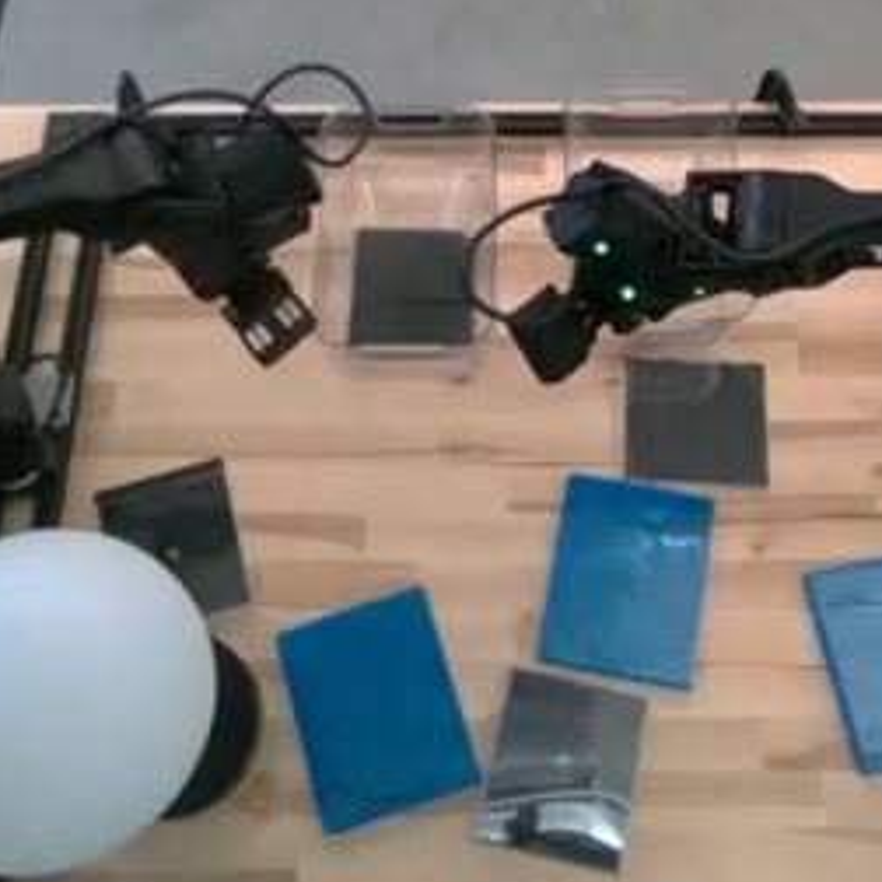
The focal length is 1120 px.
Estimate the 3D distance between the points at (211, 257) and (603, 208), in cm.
29.8
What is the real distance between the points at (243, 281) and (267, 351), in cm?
6.4
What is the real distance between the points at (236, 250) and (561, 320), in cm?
25.3
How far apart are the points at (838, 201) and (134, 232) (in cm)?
45.7
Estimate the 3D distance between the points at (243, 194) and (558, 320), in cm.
24.3
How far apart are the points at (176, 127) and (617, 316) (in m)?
0.348
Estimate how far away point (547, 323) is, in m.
0.811
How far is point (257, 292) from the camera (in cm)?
87.8
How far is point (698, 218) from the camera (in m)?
0.736
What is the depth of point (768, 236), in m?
0.705
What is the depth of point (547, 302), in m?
0.818
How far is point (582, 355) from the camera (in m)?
0.824
